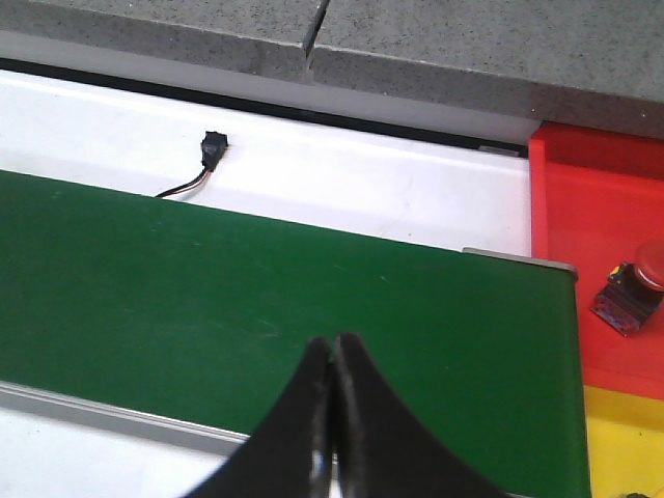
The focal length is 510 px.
The red button near [648, 261] would linger in the frame longest under a pan in which direction, right or left? right
Suppose a robot must pull the yellow tray near [626, 422], not push it, so it lines up with the image centre. Which side of the yellow tray near [626, 422] should the gripper hold, left or right? left
